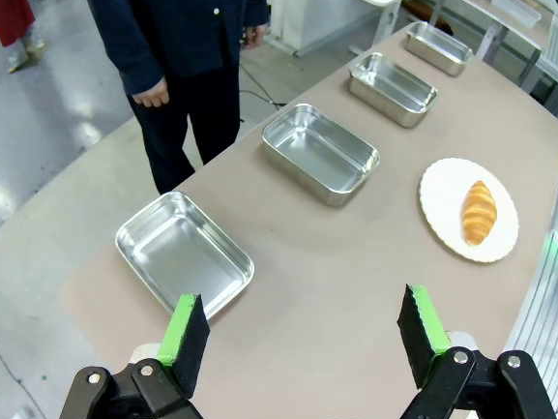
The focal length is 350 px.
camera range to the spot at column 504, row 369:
8.3 cm
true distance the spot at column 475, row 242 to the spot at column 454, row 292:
9.6 cm
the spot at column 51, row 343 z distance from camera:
118.5 cm
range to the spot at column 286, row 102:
197.5 cm
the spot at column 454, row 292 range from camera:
51.3 cm
